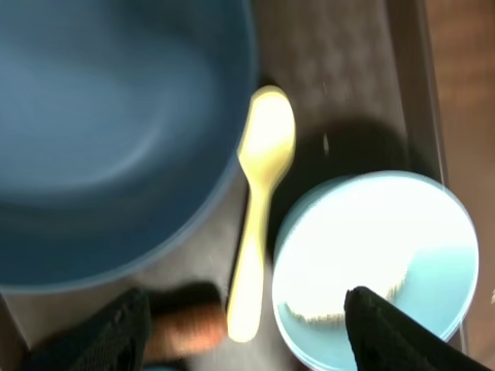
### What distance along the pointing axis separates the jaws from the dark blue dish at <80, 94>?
4.6 in

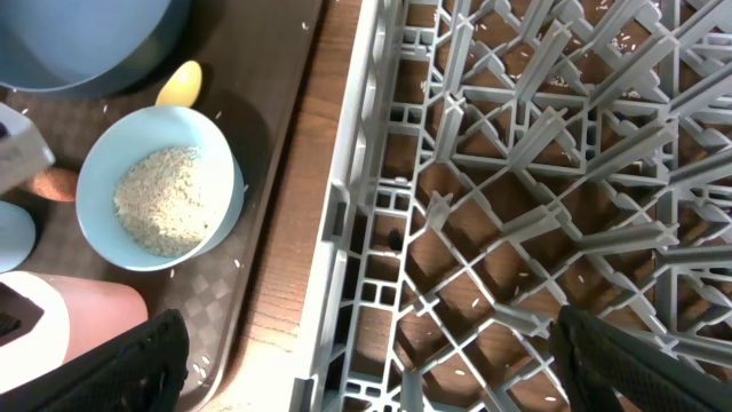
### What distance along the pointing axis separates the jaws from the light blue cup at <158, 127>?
8.2 in

